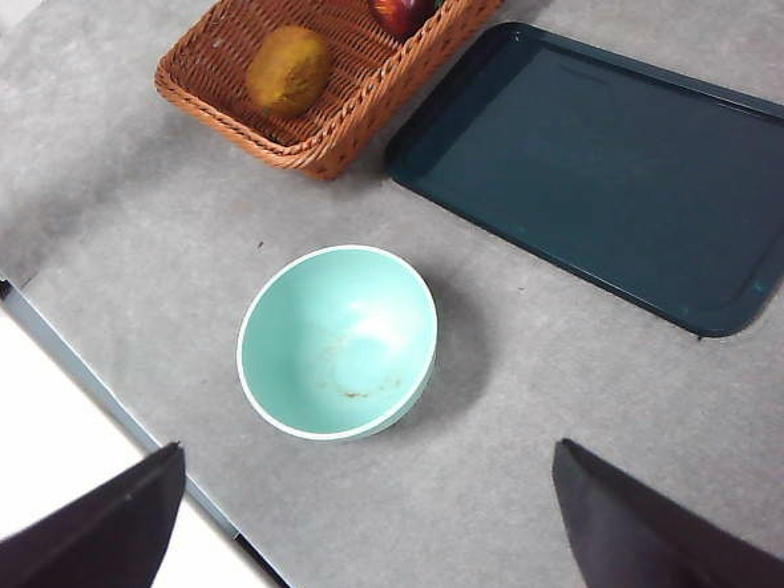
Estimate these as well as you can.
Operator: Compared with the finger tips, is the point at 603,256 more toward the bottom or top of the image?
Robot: top
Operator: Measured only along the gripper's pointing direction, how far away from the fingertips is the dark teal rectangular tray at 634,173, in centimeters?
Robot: 29.0 centimeters
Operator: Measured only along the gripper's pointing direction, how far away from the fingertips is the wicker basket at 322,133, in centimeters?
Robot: 31.1 centimeters
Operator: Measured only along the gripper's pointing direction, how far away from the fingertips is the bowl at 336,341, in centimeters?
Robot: 26.1 centimeters
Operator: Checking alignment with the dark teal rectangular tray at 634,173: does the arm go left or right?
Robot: right
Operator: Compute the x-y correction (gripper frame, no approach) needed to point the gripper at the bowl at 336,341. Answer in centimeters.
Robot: left: 2.2 centimeters, down: 8.8 centimeters
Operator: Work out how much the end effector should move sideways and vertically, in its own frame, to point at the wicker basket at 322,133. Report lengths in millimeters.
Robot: left: 32 millimeters, up: 42 millimeters
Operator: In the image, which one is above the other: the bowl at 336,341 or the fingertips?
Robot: the bowl at 336,341
